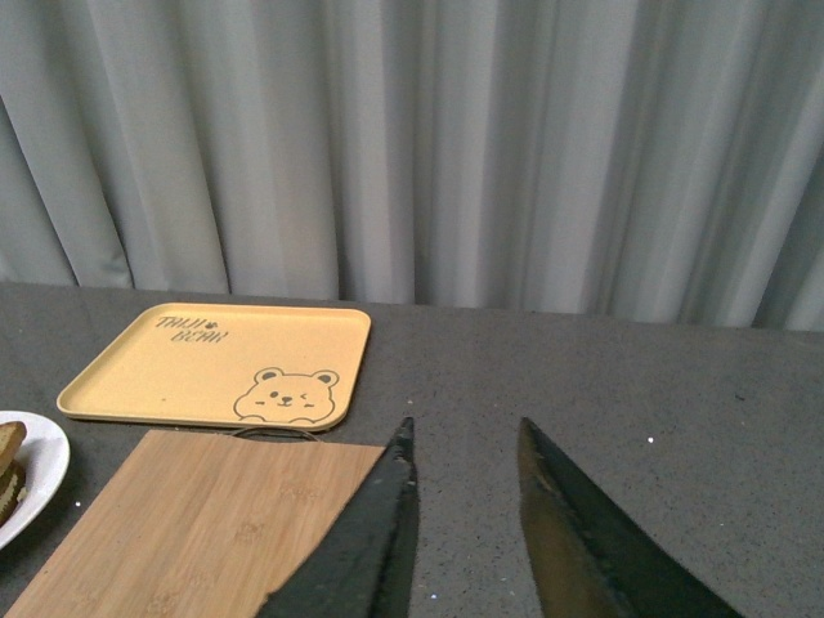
How much should the hand move in the plane perpendicular to the gripper's axis to point right at the cutting board at (x=204, y=520)?
1: left: 0.174 m and down: 0.273 m
2: right: 0.174 m and down: 0.273 m
3: left: 0.174 m and up: 0.273 m
4: right: 0.174 m and up: 0.273 m
1: left: 0.174 m and down: 0.273 m

What is the forward (approach-axis) distance from the jaw tips to the cutting board at (x=204, y=520)?
1: 0.111 m
2: 0.191 m
2: 0.191 m

